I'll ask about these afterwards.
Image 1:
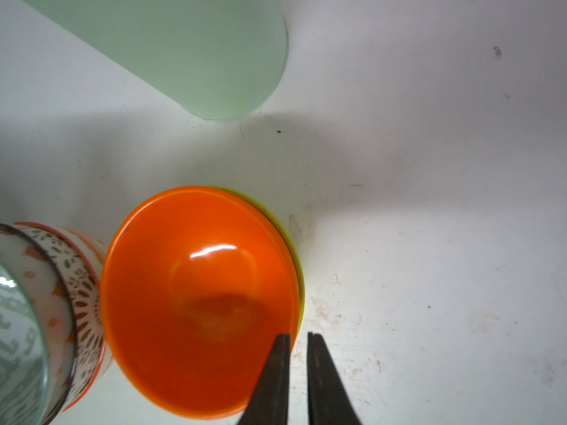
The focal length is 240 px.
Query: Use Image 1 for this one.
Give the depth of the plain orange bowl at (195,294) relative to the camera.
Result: 15.2 cm
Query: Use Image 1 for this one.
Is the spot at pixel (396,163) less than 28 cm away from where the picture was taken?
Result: Yes
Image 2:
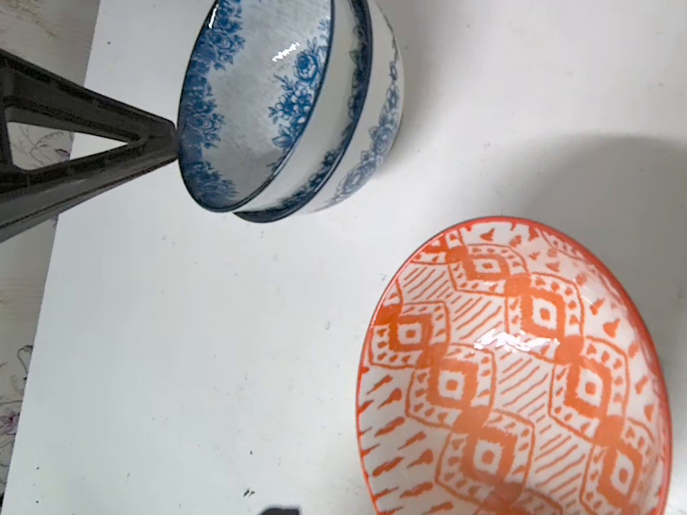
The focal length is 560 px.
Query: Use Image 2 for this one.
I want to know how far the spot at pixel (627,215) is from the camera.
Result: 19.5 cm
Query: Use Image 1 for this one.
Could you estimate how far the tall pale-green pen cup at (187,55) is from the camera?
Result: 11.5 cm
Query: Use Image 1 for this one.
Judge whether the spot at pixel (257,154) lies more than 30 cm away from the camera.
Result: No
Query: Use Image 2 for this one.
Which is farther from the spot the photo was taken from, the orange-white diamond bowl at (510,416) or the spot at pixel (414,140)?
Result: The spot at pixel (414,140)
